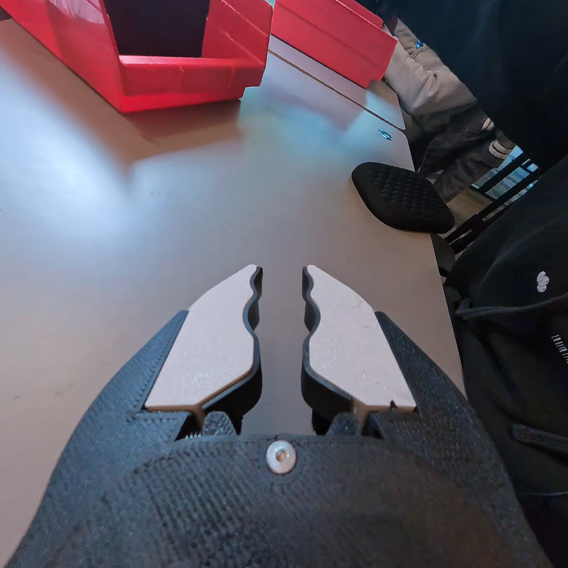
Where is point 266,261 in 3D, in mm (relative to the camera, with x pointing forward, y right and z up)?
(232, -16, 21)

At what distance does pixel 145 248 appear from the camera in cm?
19.2

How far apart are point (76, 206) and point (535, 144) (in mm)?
514

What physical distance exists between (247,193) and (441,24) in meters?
0.361

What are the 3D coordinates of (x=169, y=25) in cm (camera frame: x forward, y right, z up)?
(30.9, -14.1, 31.8)

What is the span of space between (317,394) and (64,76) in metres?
0.380

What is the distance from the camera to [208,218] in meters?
0.231

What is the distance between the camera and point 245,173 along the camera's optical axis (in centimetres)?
28.7

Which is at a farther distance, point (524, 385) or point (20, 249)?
point (524, 385)

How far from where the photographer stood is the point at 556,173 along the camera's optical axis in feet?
0.902

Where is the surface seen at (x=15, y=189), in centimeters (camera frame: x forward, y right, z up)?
(17.7, -19.0, 6.7)

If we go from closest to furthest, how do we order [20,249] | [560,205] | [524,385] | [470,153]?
[20,249]
[524,385]
[560,205]
[470,153]

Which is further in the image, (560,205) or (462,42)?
(462,42)

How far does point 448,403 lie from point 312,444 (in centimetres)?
3.8

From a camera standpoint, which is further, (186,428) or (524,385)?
(524,385)

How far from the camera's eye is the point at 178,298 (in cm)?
18.2

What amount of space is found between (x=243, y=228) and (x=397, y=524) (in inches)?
8.99

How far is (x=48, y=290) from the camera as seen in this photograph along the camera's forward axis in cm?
15.3

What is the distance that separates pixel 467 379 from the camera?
25.6 centimetres

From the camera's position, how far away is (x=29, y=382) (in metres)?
0.129

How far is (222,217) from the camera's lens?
0.239 meters

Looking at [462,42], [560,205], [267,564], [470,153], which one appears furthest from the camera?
[470,153]

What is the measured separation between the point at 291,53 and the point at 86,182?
1.955 feet
